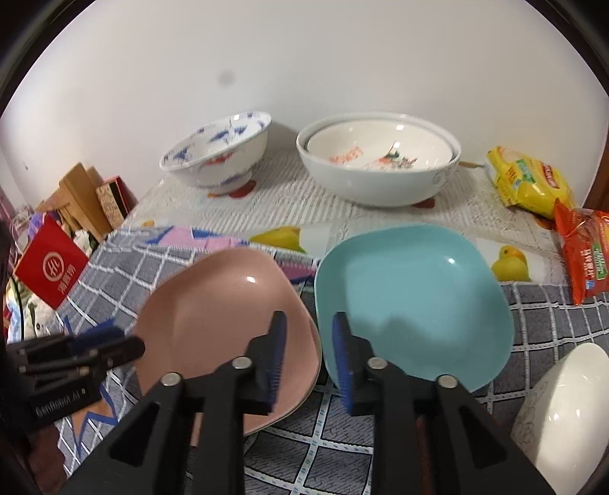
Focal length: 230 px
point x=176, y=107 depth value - 353 mm
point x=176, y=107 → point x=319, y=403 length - 545 mm
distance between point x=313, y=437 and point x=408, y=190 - 215 mm
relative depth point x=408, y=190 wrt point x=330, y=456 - 84 mm
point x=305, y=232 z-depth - 231 mm
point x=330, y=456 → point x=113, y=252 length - 397 mm
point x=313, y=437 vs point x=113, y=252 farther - point x=113, y=252
